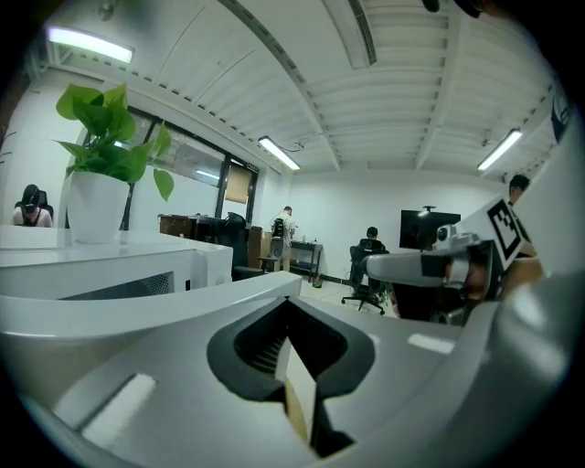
the surface at (x=274, y=124) range from camera (feet): 6.8
sensor-to-surface at (x=185, y=197) distance (feet): 6.9
the surface at (x=381, y=306) depth from viewpoint (feet): 5.9
more distant: the surface at (x=347, y=211) or the surface at (x=305, y=133): surface at (x=347, y=211)
depth excess of the surface at (x=296, y=191) over the surface at (x=315, y=276) (feet): 2.2
the surface at (x=347, y=211) distance from the surface at (x=381, y=306) (feet): 6.7
